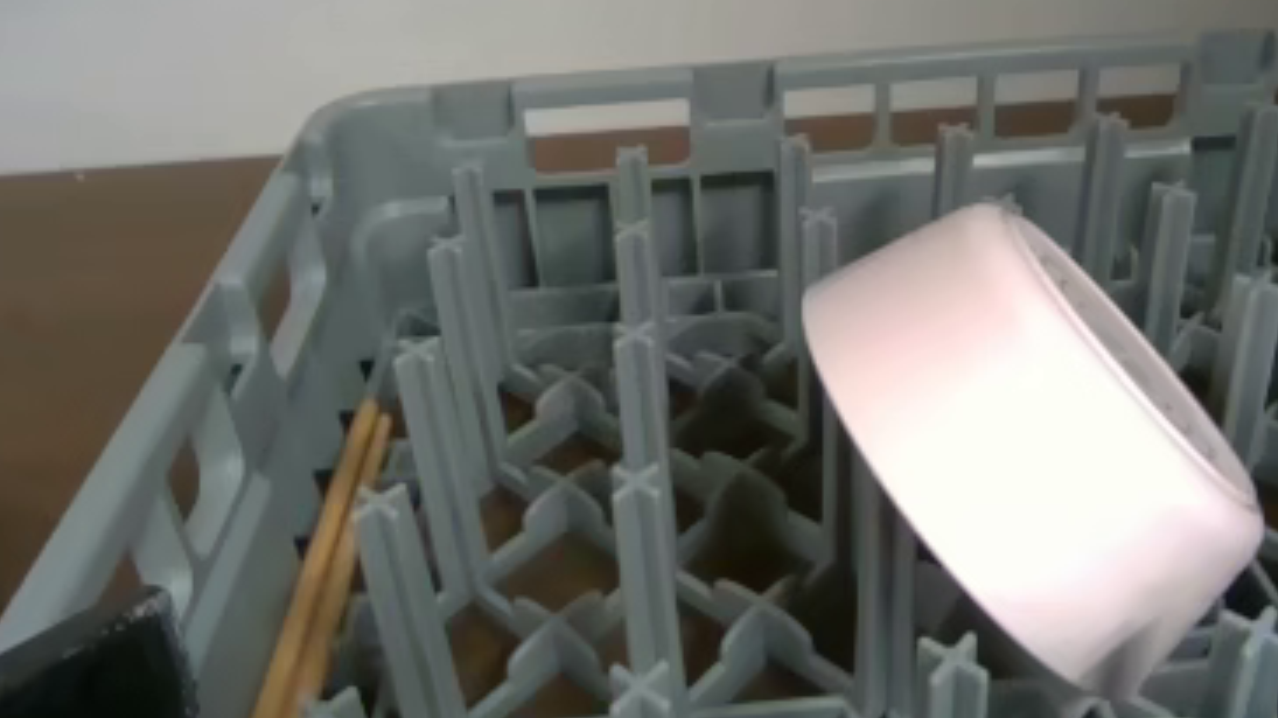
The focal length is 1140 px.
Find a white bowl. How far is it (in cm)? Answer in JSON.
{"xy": [1038, 443], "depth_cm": 22.1}
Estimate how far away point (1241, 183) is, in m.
0.430
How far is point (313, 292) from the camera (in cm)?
35.4
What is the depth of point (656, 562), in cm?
24.3
